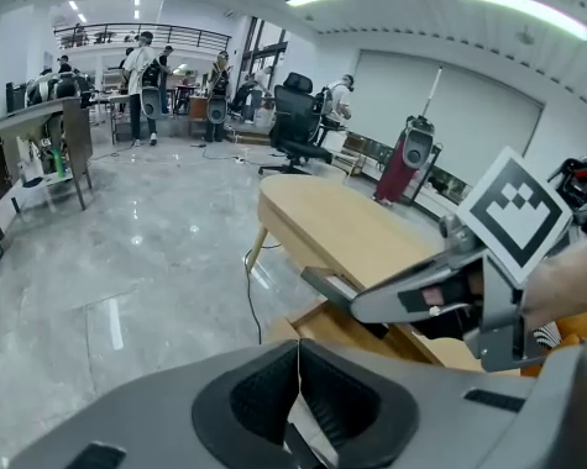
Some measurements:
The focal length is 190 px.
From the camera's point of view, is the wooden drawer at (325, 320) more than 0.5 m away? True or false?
false

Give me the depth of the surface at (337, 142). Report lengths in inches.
78.1 in

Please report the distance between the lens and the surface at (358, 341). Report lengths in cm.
34.7 cm

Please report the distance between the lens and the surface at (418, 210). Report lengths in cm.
275.5 cm

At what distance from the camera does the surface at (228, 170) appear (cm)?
189.8 cm

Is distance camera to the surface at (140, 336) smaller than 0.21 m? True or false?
false

